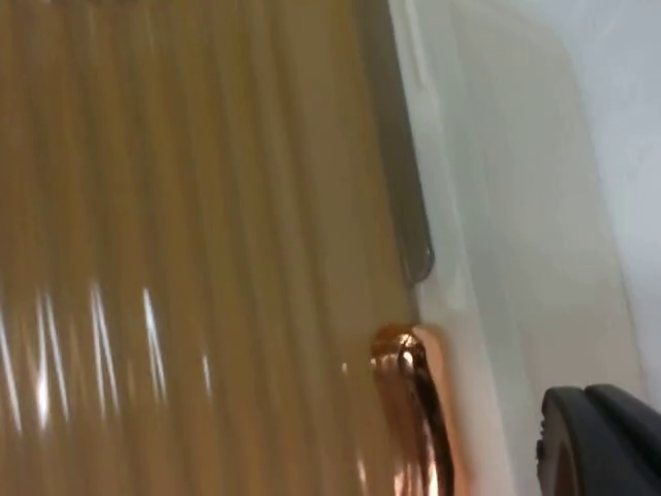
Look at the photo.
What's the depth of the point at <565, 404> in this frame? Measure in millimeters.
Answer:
~108 mm
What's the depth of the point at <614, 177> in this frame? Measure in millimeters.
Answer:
~233 mm
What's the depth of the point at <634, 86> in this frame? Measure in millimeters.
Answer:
~226 mm
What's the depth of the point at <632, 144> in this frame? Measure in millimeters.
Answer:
~228 mm
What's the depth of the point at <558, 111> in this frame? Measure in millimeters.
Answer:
~242 mm
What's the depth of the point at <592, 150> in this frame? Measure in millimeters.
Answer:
~241 mm
